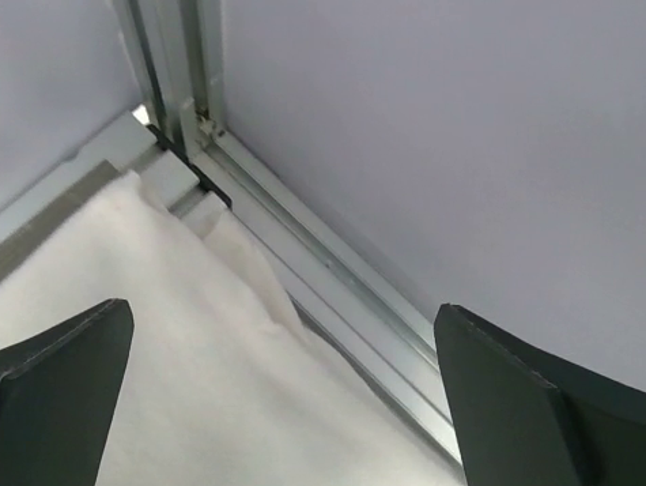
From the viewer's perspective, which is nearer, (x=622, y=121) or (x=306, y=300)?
(x=622, y=121)

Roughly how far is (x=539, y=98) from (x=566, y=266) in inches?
2.20

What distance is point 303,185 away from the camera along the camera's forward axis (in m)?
0.238

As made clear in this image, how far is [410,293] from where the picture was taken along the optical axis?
23.4cm

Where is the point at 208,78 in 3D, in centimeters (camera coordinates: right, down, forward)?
(-4.9, -7.0, 22.5)

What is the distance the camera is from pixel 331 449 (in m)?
0.210

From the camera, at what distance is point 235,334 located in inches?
8.59

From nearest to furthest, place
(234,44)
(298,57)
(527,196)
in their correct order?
(527,196) → (298,57) → (234,44)

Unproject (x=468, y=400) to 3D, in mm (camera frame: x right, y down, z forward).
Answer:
(34, 37, 126)

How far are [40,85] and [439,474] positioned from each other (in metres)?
0.217

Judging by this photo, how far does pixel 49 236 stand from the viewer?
0.220 m

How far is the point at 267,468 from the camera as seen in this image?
8.04 inches

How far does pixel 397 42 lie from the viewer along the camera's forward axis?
0.459 ft

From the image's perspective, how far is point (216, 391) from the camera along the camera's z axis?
0.689 feet

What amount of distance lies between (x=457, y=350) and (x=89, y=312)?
0.094 meters

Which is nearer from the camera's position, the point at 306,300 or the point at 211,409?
the point at 211,409

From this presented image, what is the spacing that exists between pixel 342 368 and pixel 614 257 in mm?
115

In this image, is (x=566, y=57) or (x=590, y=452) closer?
(x=590, y=452)

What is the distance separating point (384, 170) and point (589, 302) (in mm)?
76

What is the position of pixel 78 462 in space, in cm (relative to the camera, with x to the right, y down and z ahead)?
(-5.4, 4.8, 11.2)

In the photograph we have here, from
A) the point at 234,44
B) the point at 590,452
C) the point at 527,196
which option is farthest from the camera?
the point at 234,44

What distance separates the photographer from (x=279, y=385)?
0.704ft

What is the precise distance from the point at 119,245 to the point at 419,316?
133mm
